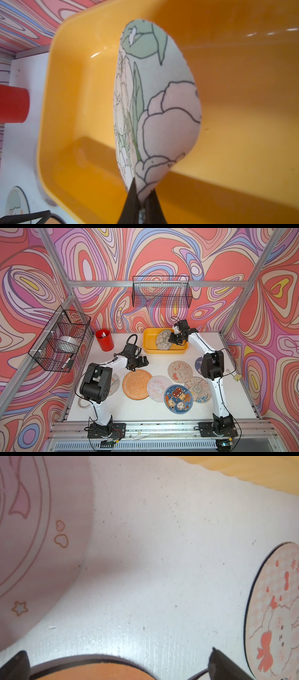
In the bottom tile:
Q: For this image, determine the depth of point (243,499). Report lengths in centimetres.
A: 20.8 centimetres
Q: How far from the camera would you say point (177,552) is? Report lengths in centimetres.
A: 16.3 centimetres
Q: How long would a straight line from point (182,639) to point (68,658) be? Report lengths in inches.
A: 4.1 inches
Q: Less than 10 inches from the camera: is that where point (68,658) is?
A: Yes
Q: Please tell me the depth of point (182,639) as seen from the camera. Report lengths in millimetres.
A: 179 millimetres
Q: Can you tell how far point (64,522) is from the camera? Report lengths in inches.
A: 4.1 inches
